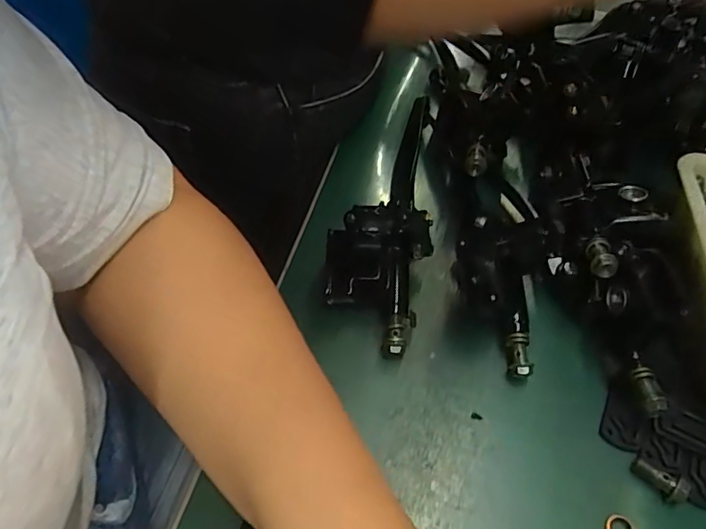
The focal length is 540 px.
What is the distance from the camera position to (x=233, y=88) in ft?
1.226

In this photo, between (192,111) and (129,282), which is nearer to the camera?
(129,282)

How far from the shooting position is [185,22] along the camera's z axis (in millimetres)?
327

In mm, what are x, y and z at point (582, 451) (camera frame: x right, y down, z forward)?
(137, 110, 318)

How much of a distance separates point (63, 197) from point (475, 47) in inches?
14.96

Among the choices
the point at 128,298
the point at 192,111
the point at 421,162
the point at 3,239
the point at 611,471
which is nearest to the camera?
the point at 3,239

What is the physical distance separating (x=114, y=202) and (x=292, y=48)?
140 mm

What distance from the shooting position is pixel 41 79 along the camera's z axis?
0.724ft

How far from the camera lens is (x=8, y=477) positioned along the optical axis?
0.521 feet

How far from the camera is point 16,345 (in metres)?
0.166

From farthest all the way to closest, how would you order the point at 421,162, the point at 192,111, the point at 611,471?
the point at 421,162, the point at 192,111, the point at 611,471

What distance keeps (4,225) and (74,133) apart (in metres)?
0.077

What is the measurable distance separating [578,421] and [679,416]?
57mm

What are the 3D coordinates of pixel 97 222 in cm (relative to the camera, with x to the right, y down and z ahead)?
(-11.2, -1.9, 24.7)

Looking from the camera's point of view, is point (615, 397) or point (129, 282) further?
point (615, 397)

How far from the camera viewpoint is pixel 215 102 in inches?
15.21

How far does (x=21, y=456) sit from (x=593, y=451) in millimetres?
287

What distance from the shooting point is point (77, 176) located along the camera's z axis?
0.231 metres

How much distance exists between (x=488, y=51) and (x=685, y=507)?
37.6 centimetres

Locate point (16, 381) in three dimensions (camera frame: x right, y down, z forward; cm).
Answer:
(-9.6, 3.3, 16.5)

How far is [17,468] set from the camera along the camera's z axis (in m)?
0.162

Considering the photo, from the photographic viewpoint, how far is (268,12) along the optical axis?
0.289m
